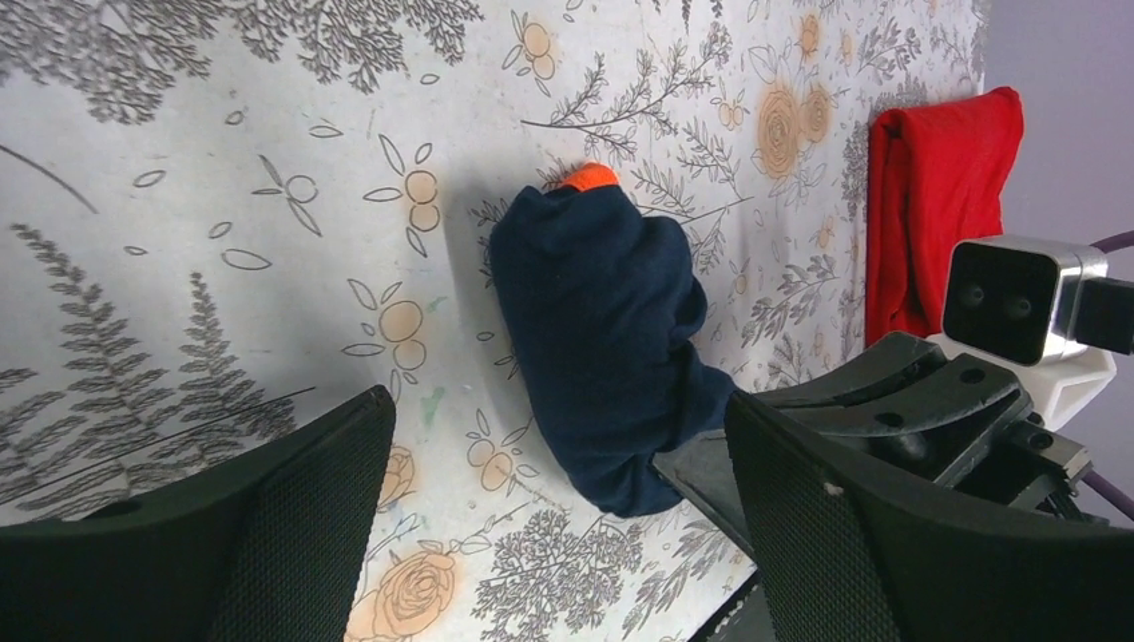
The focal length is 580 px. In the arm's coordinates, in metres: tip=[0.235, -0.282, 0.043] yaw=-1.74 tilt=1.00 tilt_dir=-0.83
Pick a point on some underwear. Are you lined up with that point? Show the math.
Underwear: at (602, 348)
Where the gripper would land if lowered straight down: (477, 375)
Gap right in the image ≈ 0.016 m
Gap up in the image ≈ 0.011 m
Image right, in the arm's axes = (cos(yaw), sin(yaw)) = (cos(-1.74), sin(-1.74)) = (-0.168, -0.986)
Image up, in the arm's axes = (-sin(yaw), cos(yaw)) = (0.986, -0.168)
Move = gap right * image right + gap up * image up = 0.016 * (-0.168, -0.986) + 0.011 * (0.986, -0.168) = (0.008, -0.018) m
Goal = tip + move = (0.235, -0.282) + (0.008, -0.018) = (0.243, -0.300) m
Length of the move = sqrt(0.008^2 + (-0.018)^2) = 0.01970 m
Lined up (within 0.02 m)? 0.01970 < 0.02, so yes
